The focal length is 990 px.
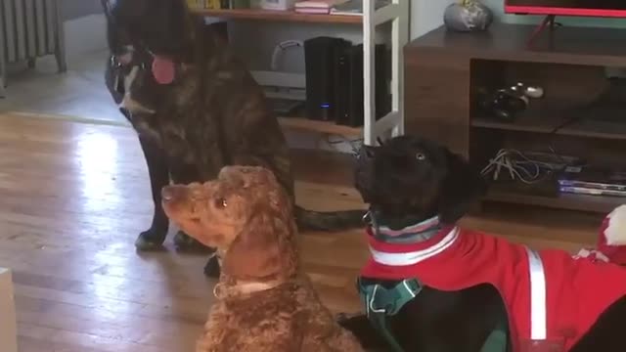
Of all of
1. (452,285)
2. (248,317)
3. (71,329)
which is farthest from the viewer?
(71,329)

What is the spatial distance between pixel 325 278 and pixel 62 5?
12.8 ft

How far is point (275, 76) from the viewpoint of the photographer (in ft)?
13.8

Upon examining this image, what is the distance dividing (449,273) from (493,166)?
143 cm

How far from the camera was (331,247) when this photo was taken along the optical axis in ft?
10.5

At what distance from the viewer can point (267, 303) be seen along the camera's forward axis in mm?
1845

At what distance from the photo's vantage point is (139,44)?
2957mm

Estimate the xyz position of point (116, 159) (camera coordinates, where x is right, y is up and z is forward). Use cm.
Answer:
(-84, 7, 421)

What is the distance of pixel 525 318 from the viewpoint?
218cm

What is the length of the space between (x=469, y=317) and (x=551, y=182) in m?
1.41

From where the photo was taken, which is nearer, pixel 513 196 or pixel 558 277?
pixel 558 277

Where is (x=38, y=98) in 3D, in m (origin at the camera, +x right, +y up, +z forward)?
(-1.46, 0.41, 5.27)

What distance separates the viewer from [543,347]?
217cm

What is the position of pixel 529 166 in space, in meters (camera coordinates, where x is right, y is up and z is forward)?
(0.79, 0.03, 3.59)

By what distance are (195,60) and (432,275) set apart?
1.21 metres

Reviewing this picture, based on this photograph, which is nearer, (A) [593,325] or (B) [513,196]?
(A) [593,325]

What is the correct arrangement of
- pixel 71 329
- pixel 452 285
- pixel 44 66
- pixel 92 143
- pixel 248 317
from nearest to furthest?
pixel 248 317, pixel 452 285, pixel 71 329, pixel 92 143, pixel 44 66

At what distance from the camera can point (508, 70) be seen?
146 inches

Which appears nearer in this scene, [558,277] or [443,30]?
[558,277]

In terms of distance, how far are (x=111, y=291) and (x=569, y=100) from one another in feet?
5.95

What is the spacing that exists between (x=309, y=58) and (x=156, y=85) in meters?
0.98

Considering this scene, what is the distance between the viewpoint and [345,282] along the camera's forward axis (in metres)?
2.94

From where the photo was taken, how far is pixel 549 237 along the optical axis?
10.7 feet
